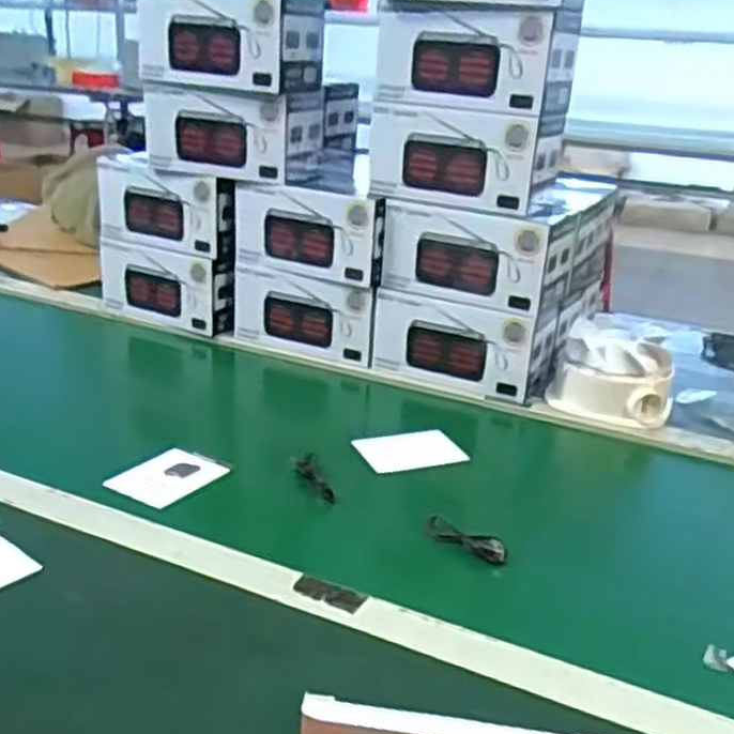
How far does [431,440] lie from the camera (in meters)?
0.83

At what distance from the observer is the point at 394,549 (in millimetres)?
1086

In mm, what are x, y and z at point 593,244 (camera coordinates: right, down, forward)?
(277, -149, 1037)

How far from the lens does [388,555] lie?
109.2 centimetres

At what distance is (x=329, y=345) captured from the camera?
1009 millimetres

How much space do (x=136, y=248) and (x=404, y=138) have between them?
38.5 centimetres

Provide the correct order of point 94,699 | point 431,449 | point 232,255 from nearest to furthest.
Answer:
1. point 94,699
2. point 431,449
3. point 232,255

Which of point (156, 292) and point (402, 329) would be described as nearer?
point (402, 329)

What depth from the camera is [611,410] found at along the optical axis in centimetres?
90.3

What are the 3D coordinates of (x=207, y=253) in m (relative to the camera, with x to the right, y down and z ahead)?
(-0.194, -0.138, 1.036)

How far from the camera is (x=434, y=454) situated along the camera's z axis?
81.7 cm

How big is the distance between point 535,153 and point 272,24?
306mm

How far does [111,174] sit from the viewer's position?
41.41 inches

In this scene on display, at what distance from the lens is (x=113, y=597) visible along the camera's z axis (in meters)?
0.56

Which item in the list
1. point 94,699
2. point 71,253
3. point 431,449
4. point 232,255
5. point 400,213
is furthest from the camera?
point 71,253

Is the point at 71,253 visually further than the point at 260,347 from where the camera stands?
Yes

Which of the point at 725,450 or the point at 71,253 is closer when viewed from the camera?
the point at 725,450

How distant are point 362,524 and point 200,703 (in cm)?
61.0

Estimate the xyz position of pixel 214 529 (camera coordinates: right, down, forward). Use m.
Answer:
(-0.209, 0.222, 1.149)

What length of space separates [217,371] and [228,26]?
404 mm

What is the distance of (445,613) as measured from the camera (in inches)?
42.93

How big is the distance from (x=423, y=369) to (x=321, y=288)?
0.15 m

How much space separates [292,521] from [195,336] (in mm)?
274
